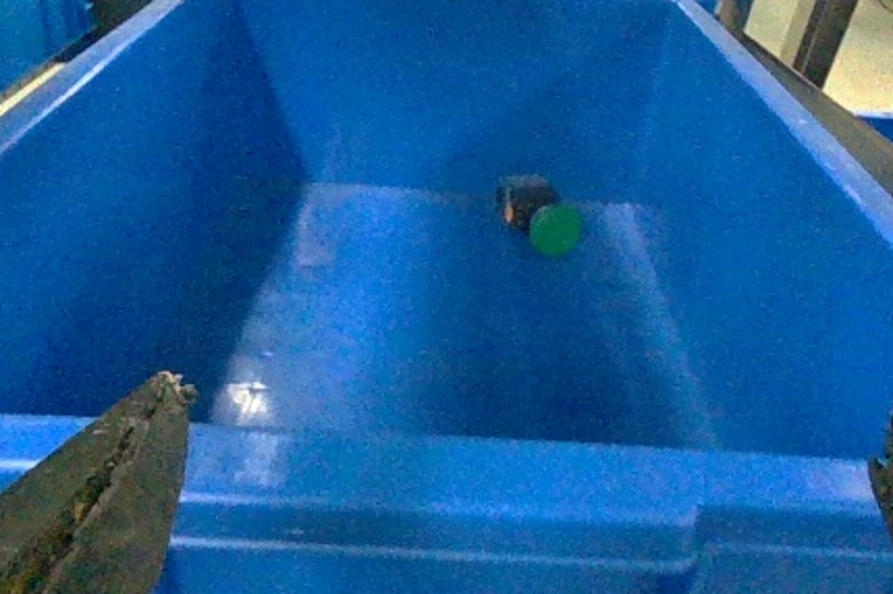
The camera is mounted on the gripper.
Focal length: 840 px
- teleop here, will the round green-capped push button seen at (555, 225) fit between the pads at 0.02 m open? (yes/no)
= No
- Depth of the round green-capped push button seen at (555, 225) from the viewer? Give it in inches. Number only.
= 23.5
